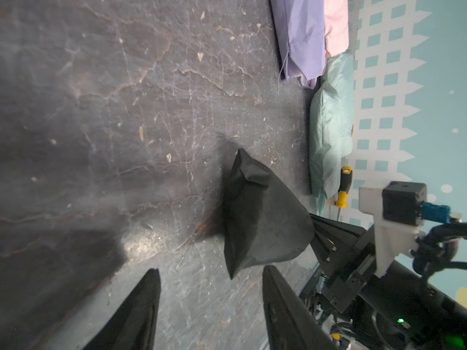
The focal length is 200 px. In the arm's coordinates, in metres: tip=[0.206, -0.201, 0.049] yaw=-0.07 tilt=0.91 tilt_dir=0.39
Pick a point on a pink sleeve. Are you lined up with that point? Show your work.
Pink sleeve: at (336, 12)
Going straight down, the gripper lands at: (162, 253)
Offset right in the image ≈ 0.234 m
Offset up in the image ≈ 0.216 m
Image right, in the arm's axes = (cos(yaw), sin(yaw)) = (cos(-0.07), sin(-0.07)) = (0.998, -0.070)
Image up, in the arm's axes = (-sin(yaw), cos(yaw)) = (0.070, 0.998)
Move = offset right × image right + offset up × image up = 0.234 × (0.998, -0.070) + 0.216 × (0.070, 0.998) = (0.249, 0.199) m
Target = tip + move = (0.206, -0.201) + (0.249, 0.199) = (0.455, -0.002) m
Length of the move = √(0.249² + 0.199²) = 0.319 m
Lined up (within 0.02 m)? 0.319 ≥ 0.02, so no
